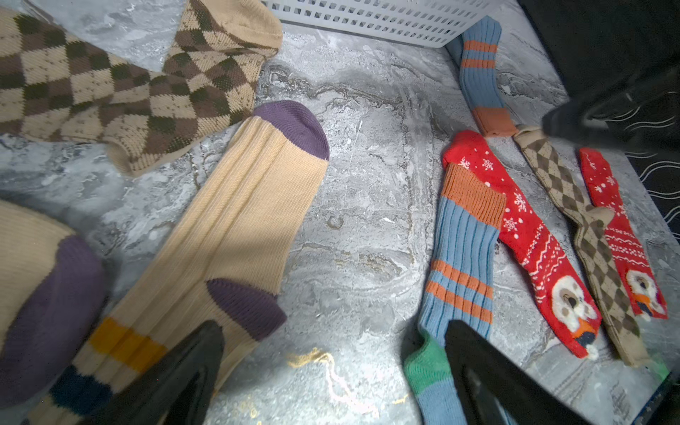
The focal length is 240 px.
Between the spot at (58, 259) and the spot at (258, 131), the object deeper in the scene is the spot at (258, 131).
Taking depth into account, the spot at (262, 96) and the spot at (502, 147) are 12.2 in apart.
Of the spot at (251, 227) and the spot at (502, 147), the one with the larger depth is the spot at (502, 147).
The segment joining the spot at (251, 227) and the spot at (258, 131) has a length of 2.8 in.
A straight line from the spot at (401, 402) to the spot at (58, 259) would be 8.8 in long.
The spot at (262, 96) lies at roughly 8.3 in from the camera.
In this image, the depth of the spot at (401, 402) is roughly 6.8 in.
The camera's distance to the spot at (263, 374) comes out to 5.8 in.
